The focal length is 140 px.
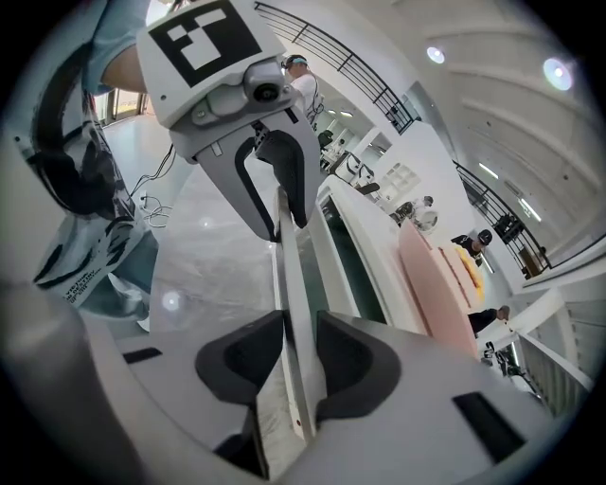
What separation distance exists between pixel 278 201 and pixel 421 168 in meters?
4.679

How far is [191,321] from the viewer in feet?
0.647

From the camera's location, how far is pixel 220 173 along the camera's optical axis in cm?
9.9

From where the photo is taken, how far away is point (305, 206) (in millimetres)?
139

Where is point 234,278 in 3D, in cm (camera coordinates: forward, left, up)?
(30.4, 15.5, -8.6)

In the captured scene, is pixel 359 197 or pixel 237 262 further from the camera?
pixel 237 262

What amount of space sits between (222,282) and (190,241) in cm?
12.3

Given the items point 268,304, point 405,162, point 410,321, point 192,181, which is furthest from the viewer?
point 405,162

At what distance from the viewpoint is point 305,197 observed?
0.444 ft

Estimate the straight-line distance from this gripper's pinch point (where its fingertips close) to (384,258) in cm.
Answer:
10.8

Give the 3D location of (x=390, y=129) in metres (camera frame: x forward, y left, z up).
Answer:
(3.608, -2.964, 3.734)

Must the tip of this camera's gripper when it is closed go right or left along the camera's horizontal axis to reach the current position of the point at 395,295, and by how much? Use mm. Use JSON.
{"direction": "right", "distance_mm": 93}

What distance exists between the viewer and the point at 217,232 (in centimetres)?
34.5

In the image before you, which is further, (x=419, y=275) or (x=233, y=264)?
(x=233, y=264)

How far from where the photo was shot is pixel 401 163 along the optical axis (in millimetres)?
3498

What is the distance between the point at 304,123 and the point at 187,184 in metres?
0.451

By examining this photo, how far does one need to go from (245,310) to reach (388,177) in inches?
194.51

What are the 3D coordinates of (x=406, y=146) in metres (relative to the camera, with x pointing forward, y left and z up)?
(3.407, -3.284, 2.965)

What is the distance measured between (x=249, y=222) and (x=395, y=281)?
0.149m

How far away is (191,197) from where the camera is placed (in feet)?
1.142

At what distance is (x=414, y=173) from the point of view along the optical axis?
3.106m

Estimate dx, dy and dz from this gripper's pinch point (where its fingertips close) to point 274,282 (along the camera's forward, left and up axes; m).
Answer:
(0.254, 0.066, -0.057)

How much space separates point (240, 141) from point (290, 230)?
89mm

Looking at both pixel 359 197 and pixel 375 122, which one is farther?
pixel 375 122

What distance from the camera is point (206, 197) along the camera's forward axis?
1.272 feet

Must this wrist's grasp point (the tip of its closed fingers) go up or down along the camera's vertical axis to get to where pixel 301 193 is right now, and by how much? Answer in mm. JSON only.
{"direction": "up", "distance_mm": 98}

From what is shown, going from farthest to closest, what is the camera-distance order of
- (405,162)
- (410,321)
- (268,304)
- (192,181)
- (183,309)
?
(405,162) → (192,181) → (268,304) → (183,309) → (410,321)
